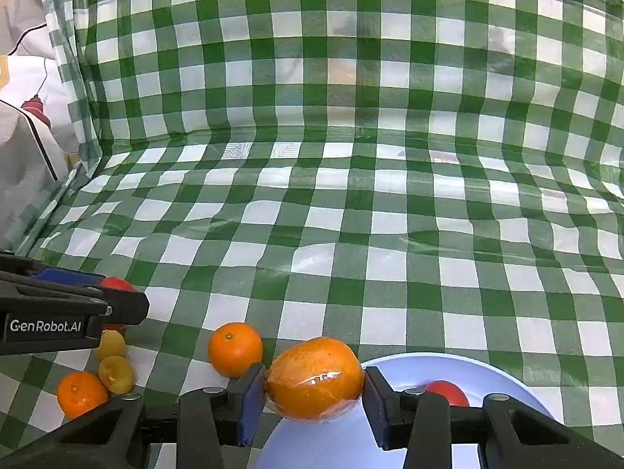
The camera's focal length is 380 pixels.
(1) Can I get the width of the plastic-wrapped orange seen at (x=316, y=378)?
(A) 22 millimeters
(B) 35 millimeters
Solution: (B)
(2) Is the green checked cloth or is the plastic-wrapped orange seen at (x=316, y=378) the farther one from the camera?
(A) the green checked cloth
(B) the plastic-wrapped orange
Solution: (A)
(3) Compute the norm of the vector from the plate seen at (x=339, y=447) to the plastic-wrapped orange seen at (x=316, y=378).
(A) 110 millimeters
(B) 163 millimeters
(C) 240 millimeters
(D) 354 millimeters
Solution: (A)
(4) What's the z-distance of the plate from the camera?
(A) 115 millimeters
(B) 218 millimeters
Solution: (B)
